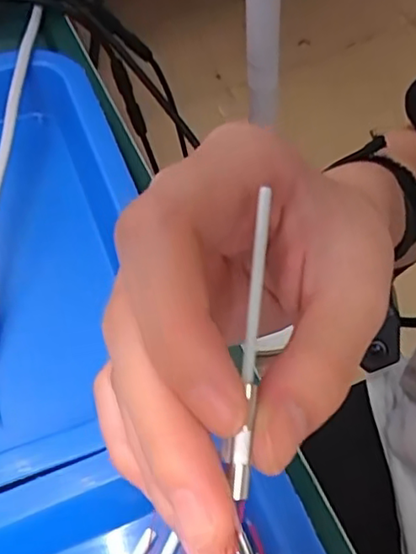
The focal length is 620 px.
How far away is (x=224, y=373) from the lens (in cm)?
11.7

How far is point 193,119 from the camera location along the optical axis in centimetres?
163.0

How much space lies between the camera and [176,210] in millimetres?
121

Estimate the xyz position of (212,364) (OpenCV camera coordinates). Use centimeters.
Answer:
(0.1, 1.7, 11.6)

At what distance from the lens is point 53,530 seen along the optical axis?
25.4 cm

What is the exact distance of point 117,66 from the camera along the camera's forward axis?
0.474 m

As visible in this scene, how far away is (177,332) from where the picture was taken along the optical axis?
116mm

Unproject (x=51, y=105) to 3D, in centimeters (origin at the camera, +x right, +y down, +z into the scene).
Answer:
(-9.5, -10.3, 39.3)

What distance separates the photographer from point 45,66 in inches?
15.20

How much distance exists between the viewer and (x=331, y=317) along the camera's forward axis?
0.147 m

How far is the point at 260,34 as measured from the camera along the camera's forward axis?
0.779 metres

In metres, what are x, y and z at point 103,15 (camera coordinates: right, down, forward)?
(-0.076, -0.188, 0.477)
